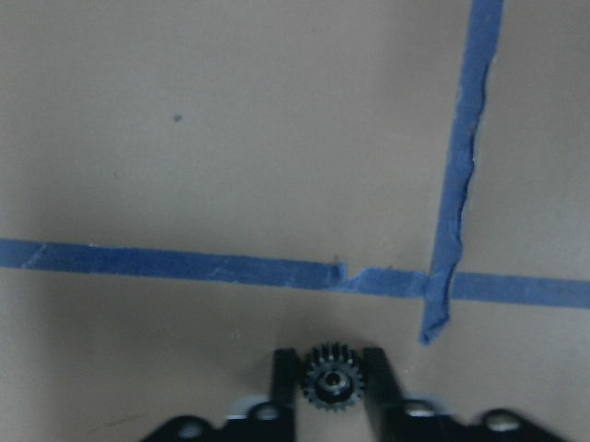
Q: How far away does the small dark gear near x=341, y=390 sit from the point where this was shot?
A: 12.8 centimetres
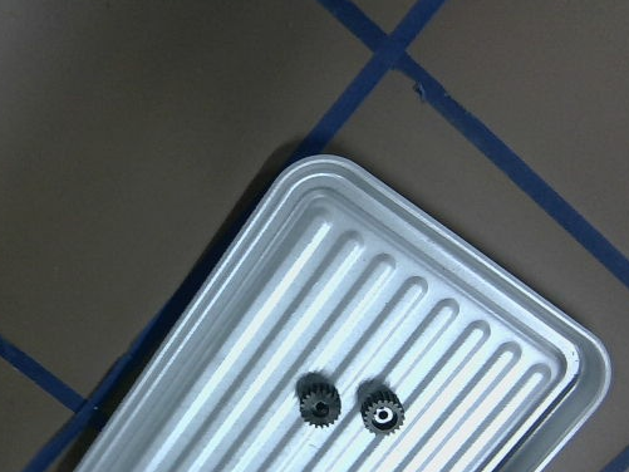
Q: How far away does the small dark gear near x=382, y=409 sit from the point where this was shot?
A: 30.2 centimetres
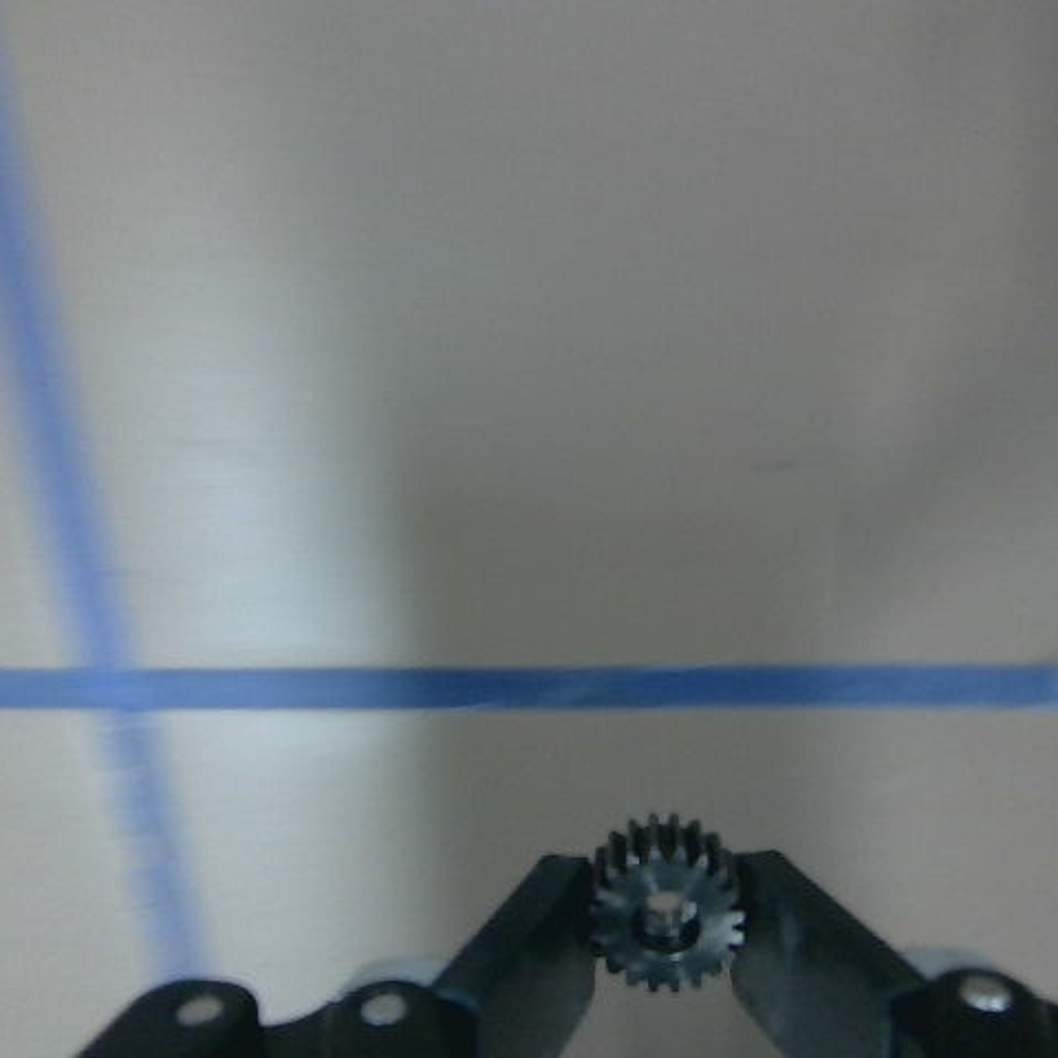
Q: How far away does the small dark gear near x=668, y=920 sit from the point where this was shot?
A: 13.5 centimetres
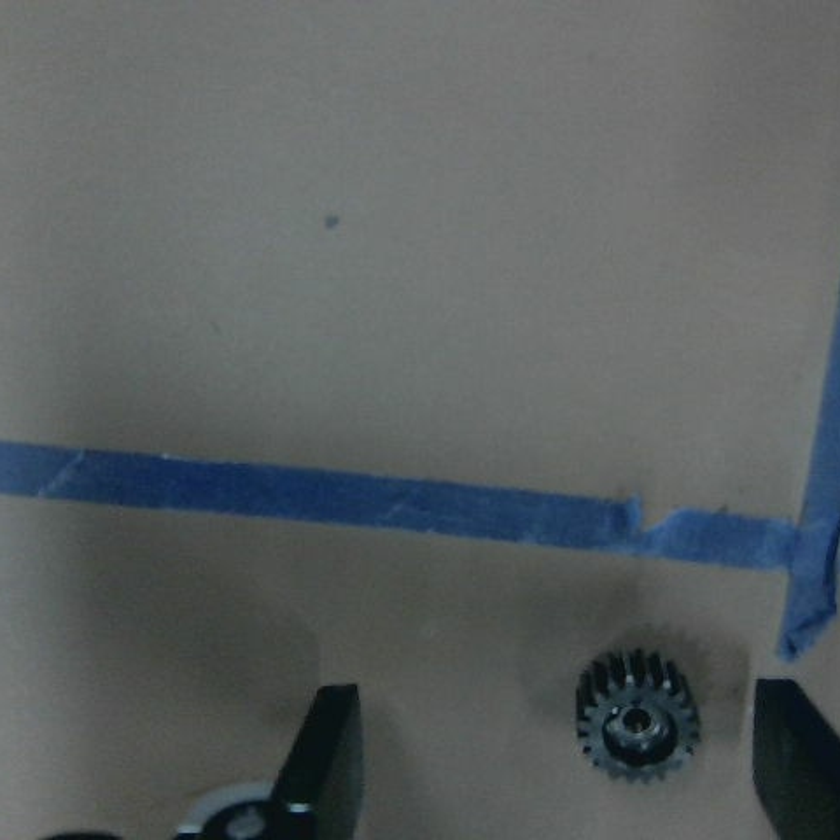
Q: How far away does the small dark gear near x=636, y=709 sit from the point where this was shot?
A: 14.7 centimetres
